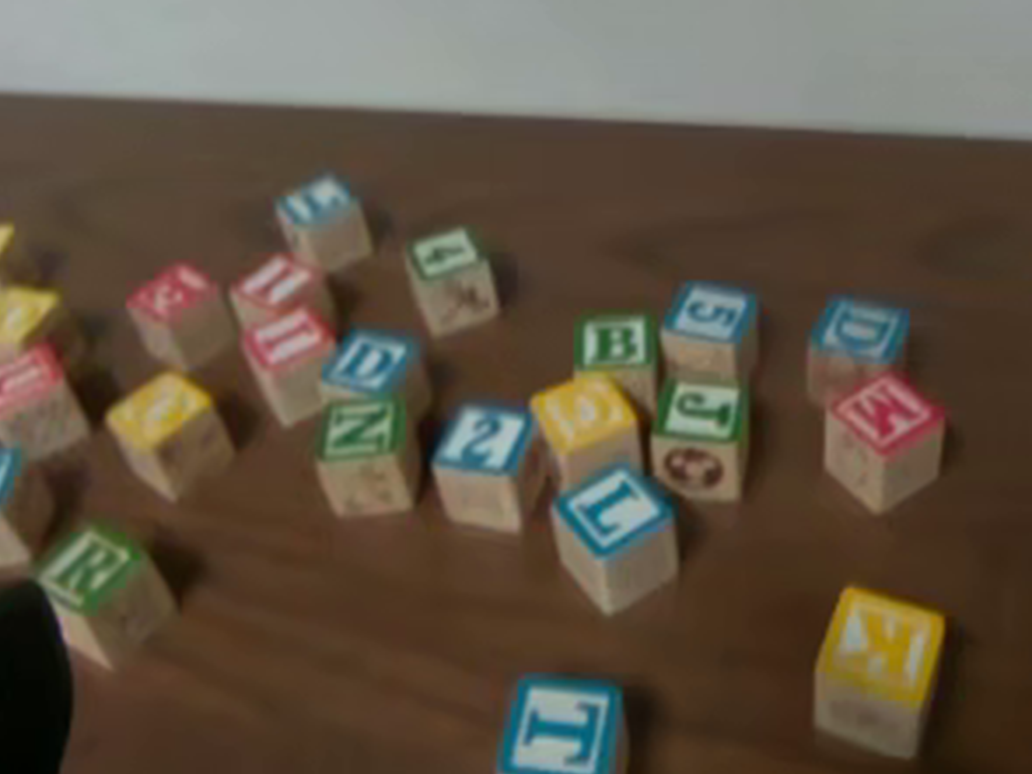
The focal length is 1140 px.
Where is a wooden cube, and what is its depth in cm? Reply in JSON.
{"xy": [883, 639], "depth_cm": 31.9}
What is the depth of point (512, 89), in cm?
60.9
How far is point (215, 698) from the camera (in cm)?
36.1
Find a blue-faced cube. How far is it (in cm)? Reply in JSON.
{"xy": [610, 513], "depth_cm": 36.4}
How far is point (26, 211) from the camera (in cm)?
59.7
